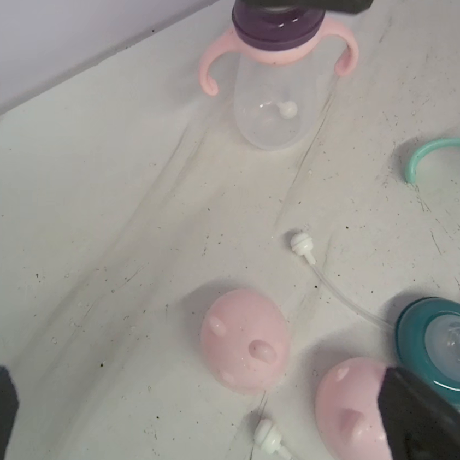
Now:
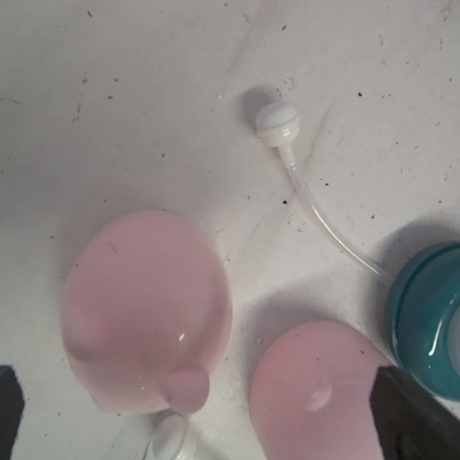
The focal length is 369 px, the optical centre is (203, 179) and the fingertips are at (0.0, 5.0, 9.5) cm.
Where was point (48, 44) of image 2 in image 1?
[191, 223]
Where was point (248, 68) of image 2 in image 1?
[284, 222]
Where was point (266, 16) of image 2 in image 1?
[290, 199]
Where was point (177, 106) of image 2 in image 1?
[251, 243]
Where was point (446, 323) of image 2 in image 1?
[422, 339]
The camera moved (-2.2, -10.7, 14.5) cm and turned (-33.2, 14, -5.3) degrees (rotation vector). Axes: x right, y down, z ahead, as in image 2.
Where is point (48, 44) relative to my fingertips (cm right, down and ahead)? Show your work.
In image 1: (191, 223)
Lens distortion: small, but non-square pixels can throw off triangulation
Depth ~ 15.6 cm
Right of the camera ~ -6.5 cm
Down from the camera ~ -5.3 cm
Offset = (right, down, depth) - fingertips = (-6.5, -5.3, 15.6) - (0.0, 5.0, 9.5) = (-6.5, -10.3, 6.1) cm
Between the fingers? no
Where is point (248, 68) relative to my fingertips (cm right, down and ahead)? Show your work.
In image 1: (284, 222)
Lens distortion: small, but non-square pixels can throw off triangulation
Depth ~ 16.5 cm
Right of the camera ~ 2.0 cm
Down from the camera ~ -4.7 cm
Offset = (right, down, depth) - fingertips = (2.0, -4.7, 16.5) - (0.0, 5.0, 9.5) = (2.0, -9.7, 7.0) cm
Between the fingers? no
